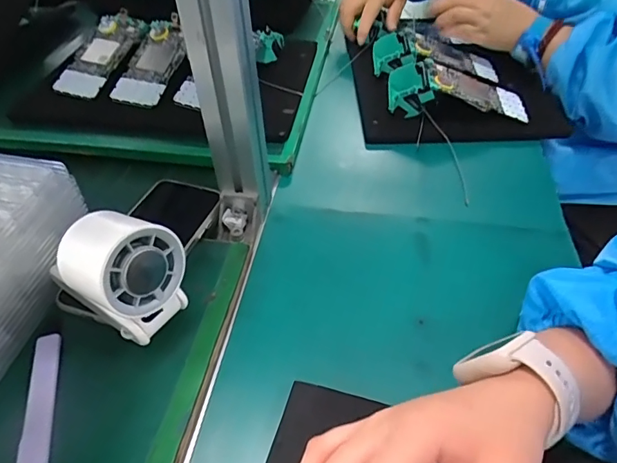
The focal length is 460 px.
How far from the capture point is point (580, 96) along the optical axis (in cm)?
55.9

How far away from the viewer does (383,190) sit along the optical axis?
1.622ft

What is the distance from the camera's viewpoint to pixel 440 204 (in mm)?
466

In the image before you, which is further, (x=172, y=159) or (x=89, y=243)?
(x=172, y=159)

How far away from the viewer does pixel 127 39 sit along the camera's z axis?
2.001 ft

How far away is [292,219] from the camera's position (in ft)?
1.55

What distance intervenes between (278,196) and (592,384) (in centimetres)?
32.0

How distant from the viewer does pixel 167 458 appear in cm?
29.6

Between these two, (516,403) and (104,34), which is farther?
(104,34)

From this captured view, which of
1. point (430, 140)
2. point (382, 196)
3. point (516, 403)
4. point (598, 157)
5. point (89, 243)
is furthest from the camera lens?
point (598, 157)

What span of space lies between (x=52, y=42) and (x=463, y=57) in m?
0.66

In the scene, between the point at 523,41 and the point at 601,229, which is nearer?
the point at 523,41

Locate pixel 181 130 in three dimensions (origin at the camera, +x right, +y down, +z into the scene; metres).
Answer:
(-0.145, -0.117, 0.533)

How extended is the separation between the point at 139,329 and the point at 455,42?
0.57 metres

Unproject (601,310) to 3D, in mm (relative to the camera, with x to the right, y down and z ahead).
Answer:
(172, 46, 265)

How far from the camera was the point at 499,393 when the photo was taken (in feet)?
0.80

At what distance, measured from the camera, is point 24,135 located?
544mm

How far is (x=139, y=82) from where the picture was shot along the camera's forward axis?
577mm

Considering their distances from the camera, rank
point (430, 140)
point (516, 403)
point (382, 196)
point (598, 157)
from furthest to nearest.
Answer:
point (598, 157) > point (430, 140) > point (382, 196) > point (516, 403)

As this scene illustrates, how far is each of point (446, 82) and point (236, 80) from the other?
284mm

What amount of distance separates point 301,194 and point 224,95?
0.528 ft

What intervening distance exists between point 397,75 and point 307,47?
0.484 feet

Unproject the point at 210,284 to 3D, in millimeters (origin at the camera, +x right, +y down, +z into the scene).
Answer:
(-82, 45, 393)
